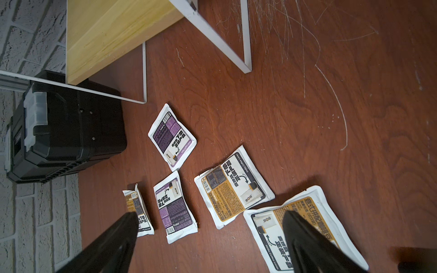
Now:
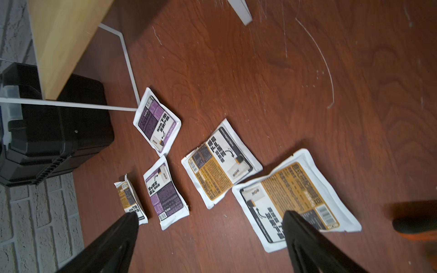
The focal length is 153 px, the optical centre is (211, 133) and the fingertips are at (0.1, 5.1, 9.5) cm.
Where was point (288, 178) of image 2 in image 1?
[300, 211]
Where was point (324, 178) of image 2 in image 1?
[335, 216]
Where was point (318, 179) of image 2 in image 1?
[329, 216]
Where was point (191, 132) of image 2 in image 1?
[205, 152]
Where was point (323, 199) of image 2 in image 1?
[333, 235]
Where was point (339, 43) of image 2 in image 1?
[355, 93]
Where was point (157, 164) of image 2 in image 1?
[169, 178]
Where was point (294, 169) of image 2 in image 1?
[307, 203]
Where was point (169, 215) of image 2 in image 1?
[177, 230]
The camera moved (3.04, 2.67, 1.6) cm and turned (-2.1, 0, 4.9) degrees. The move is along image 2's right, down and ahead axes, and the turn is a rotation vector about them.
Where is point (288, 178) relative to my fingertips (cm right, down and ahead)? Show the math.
Same point in image 1: (300, 211)
Lens distortion: small, but non-square pixels can throw off triangulation
Depth ≈ 19.8 cm
Right of the camera ≈ 10.0 cm
Down from the camera ≈ 5.4 cm
Offset = (right, down, depth) - fingertips = (10.0, 5.4, 19.8) - (0.1, 5.1, 9.5) = (9.9, 0.3, 10.3) cm
Between the fingers? no
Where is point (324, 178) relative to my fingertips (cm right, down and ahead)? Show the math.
Same point in image 1: (335, 216)
Lens distortion: small, but non-square pixels can throw off triangulation
Depth ≈ 18.1 cm
Right of the camera ≈ 13.4 cm
Down from the camera ≈ 4.9 cm
Offset = (right, down, depth) - fingertips = (13.4, 4.9, 18.1) - (0.1, 5.1, 9.5) = (13.3, -0.2, 8.6) cm
Between the fingers? no
